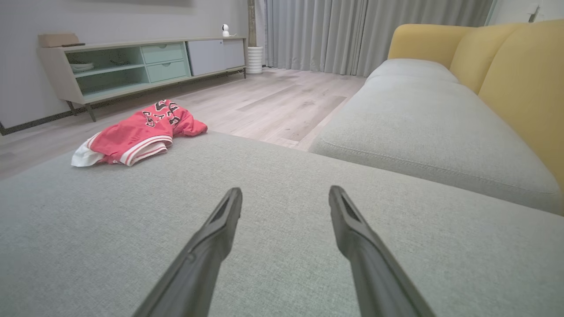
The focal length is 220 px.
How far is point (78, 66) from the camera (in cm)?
149.5
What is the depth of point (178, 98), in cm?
213.0
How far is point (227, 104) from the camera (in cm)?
198.4
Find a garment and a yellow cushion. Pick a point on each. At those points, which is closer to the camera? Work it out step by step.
Garment: pixel (135, 139), depth ≈ 38.5 cm
Yellow cushion: pixel (482, 40), depth ≈ 130.7 cm
Depths: 38.5 < 130.7
Answer: garment
